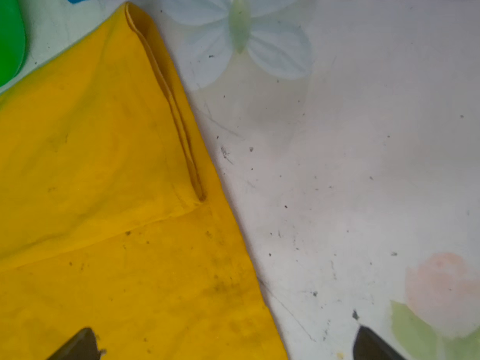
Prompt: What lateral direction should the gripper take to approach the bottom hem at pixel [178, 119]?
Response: left

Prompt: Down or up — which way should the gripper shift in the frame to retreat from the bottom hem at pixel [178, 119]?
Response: down

